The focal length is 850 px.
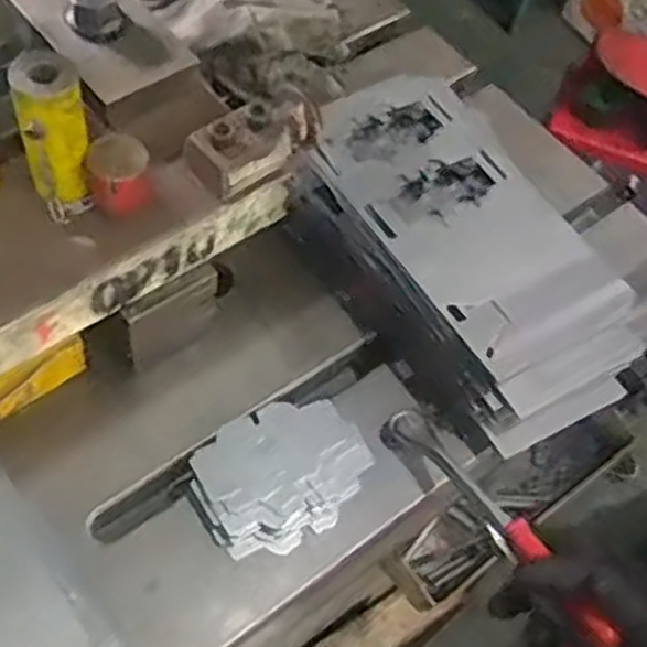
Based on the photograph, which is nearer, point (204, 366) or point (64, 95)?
point (64, 95)

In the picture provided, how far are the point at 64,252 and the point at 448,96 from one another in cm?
38.8

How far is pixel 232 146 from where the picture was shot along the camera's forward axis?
0.562 metres

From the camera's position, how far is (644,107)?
3.884 feet

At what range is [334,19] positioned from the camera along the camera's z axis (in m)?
0.859

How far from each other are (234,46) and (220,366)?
32.5 cm

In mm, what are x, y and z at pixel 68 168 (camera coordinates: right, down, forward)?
(-161, -98, 536)

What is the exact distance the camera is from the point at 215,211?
0.583 metres

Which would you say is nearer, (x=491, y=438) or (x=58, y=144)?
(x=58, y=144)

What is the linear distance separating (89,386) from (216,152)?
0.225 meters

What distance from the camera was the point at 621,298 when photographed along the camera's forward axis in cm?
65.8

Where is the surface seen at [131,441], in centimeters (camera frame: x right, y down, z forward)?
(-14.7, 9.0, 64.4)

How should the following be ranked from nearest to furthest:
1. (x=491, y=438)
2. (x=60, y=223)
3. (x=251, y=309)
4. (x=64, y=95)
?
(x=64, y=95) < (x=60, y=223) < (x=491, y=438) < (x=251, y=309)

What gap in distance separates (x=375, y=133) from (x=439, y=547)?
44.1 centimetres

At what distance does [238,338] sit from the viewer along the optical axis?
697 mm

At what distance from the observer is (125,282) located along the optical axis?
0.564 meters

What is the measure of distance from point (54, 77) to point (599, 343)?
43.2cm

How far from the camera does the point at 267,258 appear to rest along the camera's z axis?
2.329 ft

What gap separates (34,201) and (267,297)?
0.216 m

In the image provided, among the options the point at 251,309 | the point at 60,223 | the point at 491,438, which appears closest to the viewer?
the point at 60,223

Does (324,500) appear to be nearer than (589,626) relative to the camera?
No

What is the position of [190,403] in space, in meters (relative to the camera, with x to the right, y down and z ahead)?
(-0.106, 0.064, 0.669)

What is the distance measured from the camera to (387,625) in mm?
1399
